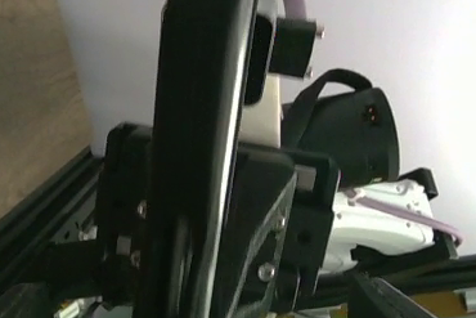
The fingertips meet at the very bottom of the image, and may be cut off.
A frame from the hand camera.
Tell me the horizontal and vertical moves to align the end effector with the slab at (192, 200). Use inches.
0.1 left, 1.1 up
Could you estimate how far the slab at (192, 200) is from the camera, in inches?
3.2
